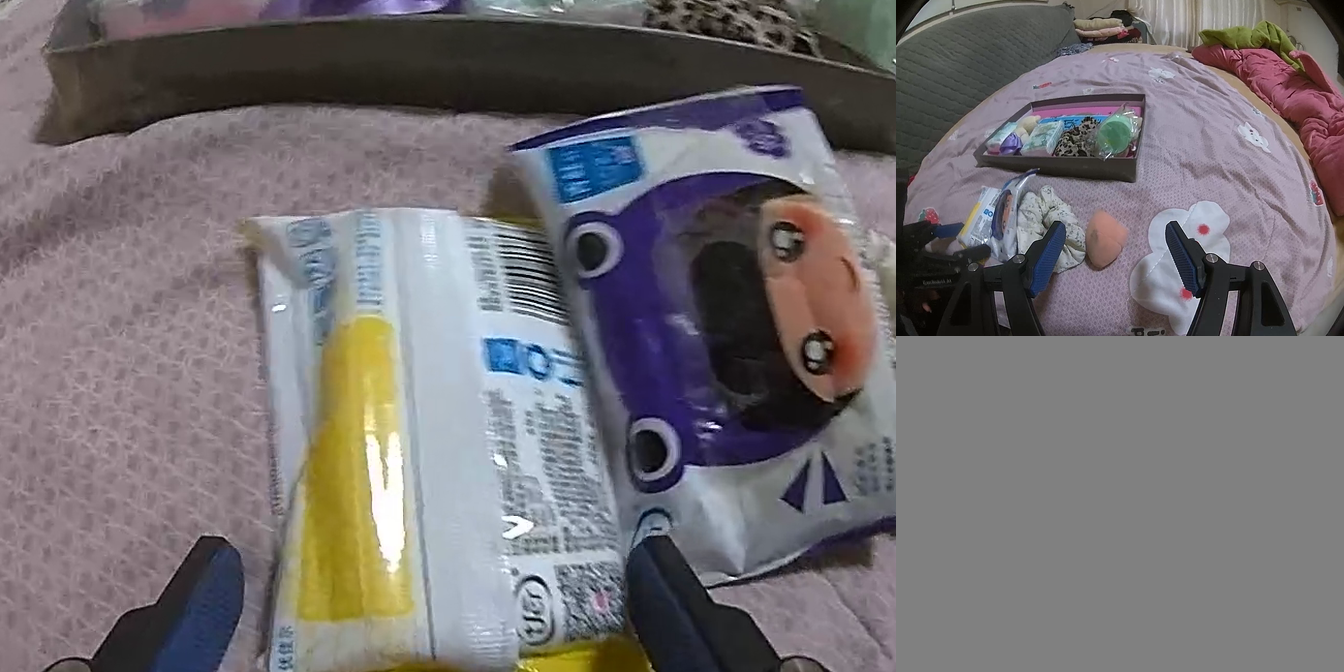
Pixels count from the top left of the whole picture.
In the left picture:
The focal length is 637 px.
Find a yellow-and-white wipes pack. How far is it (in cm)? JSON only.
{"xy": [413, 462], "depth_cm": 11.0}
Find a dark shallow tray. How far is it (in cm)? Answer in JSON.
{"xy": [444, 75], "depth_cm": 15.2}
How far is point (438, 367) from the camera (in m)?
0.120
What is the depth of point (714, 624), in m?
0.082
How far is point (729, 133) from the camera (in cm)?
12.7
